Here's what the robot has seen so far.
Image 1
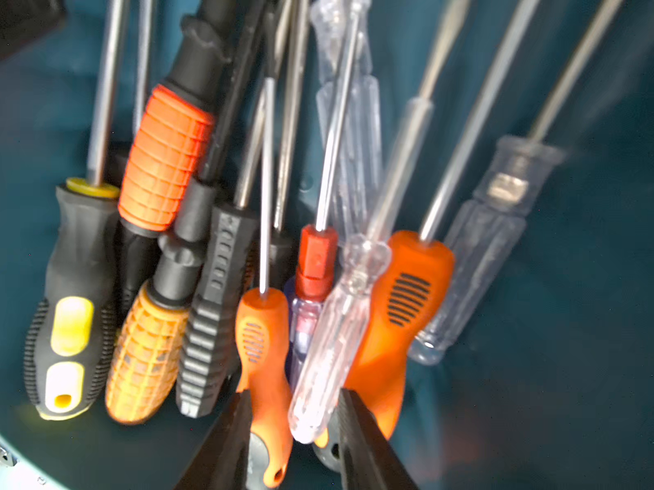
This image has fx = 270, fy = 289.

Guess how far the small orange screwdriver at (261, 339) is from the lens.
It's roughly 8.5 centimetres from the lens.
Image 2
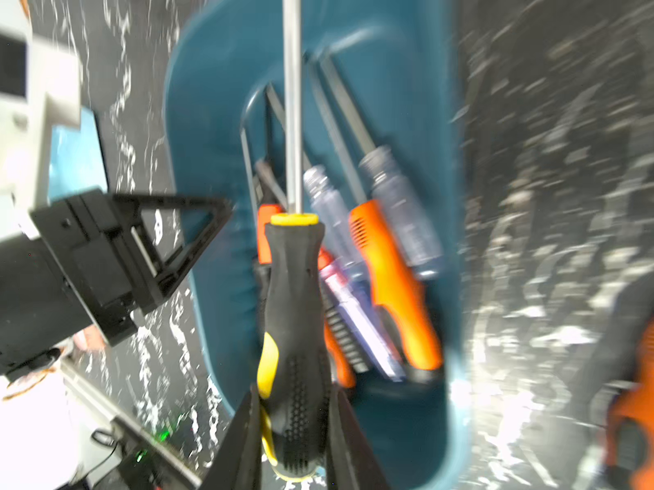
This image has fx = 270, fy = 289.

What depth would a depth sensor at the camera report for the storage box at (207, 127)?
The storage box at (207, 127) sits about 18.6 centimetres away.
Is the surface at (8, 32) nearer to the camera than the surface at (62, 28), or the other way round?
The surface at (8, 32) is nearer.
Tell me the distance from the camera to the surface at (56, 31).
Around 33.8 centimetres.
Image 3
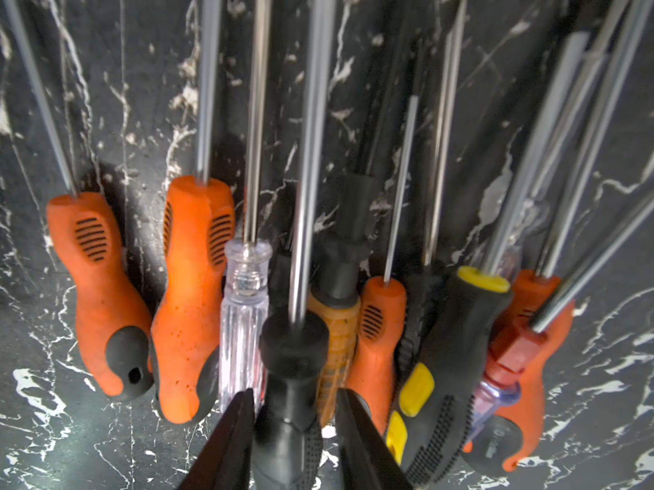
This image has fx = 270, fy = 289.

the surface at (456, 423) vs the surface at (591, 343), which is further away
Probably the surface at (591, 343).
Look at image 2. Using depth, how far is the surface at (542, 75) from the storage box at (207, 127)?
I'd say 19.3 centimetres.
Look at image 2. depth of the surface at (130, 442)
Close to 39.2 centimetres.
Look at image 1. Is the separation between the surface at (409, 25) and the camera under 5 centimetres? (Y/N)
N
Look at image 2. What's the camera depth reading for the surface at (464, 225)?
Roughly 17.2 centimetres from the viewpoint.
